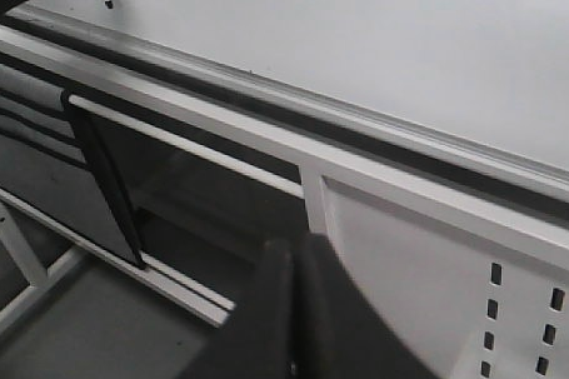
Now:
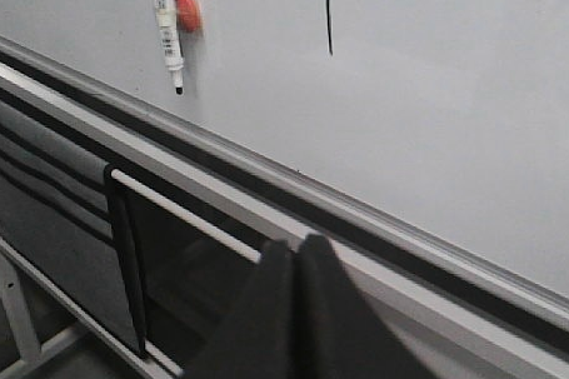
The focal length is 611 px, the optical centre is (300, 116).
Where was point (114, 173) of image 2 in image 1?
[71, 98]
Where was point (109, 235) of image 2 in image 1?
[81, 160]
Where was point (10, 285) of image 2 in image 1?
[2, 220]
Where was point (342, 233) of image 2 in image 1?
[310, 128]
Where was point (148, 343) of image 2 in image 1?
[144, 255]
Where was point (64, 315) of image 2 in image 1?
[62, 239]
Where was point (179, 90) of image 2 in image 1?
[109, 4]
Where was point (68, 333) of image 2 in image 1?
[70, 254]
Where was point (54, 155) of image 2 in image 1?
[7, 89]
